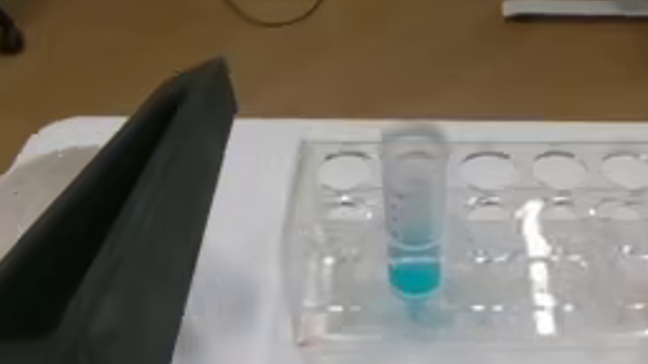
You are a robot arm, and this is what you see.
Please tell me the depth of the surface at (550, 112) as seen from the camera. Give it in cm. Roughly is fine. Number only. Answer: 161
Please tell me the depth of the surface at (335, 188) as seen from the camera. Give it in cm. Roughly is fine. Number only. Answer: 48
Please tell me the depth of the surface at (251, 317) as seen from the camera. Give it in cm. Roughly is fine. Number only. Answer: 45
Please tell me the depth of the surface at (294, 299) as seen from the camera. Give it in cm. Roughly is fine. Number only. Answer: 42
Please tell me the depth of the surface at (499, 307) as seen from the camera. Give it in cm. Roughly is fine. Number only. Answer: 43
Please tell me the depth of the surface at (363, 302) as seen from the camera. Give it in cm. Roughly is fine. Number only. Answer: 45
